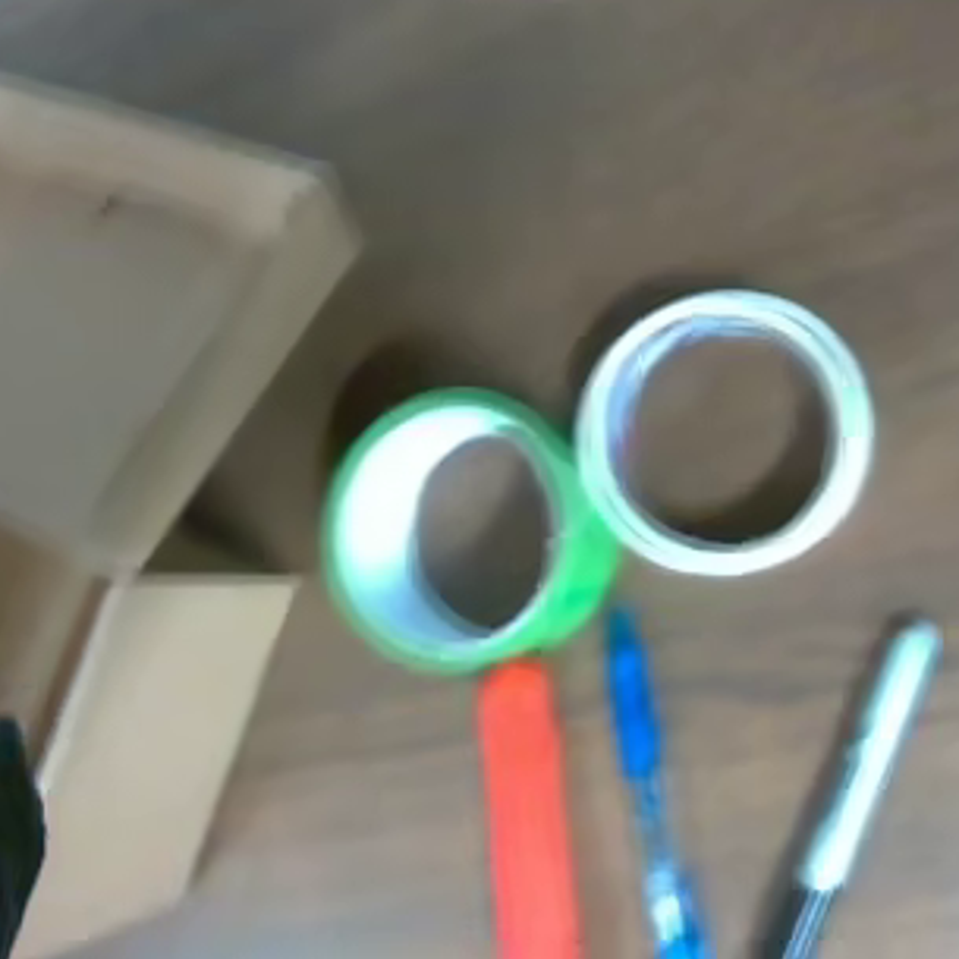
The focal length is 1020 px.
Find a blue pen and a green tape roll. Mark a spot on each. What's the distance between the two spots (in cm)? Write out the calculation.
Blue pen: pixel (636, 718), depth ≈ 34.2 cm
Green tape roll: pixel (426, 636), depth ≈ 34.6 cm
Difference in the image plane ≈ 7.6 cm
Depth difference = 34.6 - 34.2 = 0.4 cm
Total distance = √(difference in the image plane² + depth difference²) = √(7.6² + 0.4²) = 7.6 cm
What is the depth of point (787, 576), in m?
0.341
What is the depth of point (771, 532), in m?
0.344
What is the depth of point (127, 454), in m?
0.333
